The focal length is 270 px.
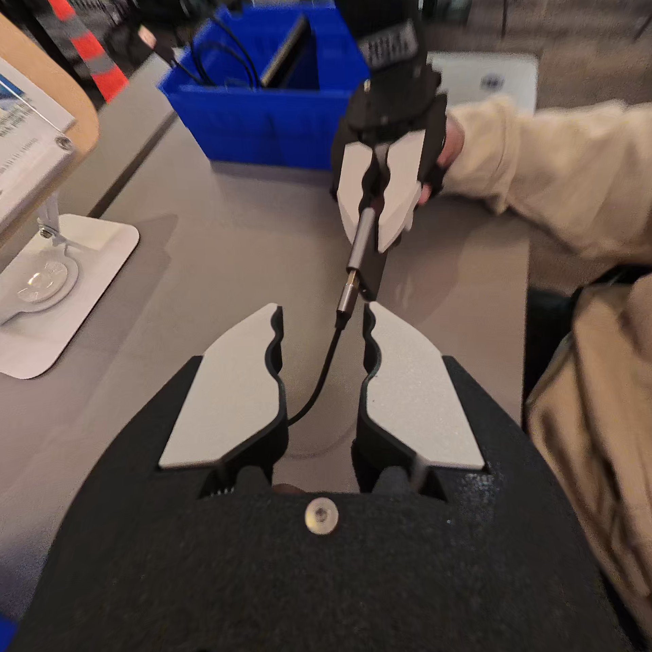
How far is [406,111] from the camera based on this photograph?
0.213m

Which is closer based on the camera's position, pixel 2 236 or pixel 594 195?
pixel 2 236

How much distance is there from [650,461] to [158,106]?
872mm

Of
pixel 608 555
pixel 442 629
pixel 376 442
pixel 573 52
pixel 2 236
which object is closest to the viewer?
pixel 442 629

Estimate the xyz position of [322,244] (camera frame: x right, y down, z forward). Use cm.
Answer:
(-0.5, -10.3, 34.6)

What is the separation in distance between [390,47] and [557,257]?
1277mm

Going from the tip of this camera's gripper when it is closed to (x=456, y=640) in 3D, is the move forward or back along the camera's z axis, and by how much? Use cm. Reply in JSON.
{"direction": "back", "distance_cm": 10.7}

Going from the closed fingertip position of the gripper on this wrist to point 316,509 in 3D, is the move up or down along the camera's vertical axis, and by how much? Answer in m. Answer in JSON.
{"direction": "down", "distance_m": 0.044}

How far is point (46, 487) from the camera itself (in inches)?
10.19

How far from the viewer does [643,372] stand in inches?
12.07

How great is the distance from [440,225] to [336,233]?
12.9 centimetres

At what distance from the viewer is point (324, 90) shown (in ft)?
1.535

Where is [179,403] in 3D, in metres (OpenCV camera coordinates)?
(-0.040, 0.021, 0.075)

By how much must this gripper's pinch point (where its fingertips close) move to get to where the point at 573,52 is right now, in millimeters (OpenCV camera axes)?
(1476, -1619, 1485)

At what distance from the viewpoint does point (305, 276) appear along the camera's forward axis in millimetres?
328

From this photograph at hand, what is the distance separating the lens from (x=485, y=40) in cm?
177.0

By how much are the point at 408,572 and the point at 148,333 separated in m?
0.353

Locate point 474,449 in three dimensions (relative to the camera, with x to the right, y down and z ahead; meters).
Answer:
(0.035, 0.029, 0.064)

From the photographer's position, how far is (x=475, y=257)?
0.315m

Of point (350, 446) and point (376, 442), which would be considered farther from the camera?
point (350, 446)

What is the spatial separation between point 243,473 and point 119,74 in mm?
2005

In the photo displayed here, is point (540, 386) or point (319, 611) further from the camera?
point (540, 386)

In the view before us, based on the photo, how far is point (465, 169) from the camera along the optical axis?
0.928 feet

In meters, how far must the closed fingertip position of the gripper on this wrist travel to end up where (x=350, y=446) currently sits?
0.160

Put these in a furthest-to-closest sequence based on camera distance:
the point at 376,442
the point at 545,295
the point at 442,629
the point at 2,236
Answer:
the point at 545,295, the point at 2,236, the point at 376,442, the point at 442,629

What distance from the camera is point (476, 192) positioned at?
1.015 feet

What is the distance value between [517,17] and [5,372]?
10.187 feet
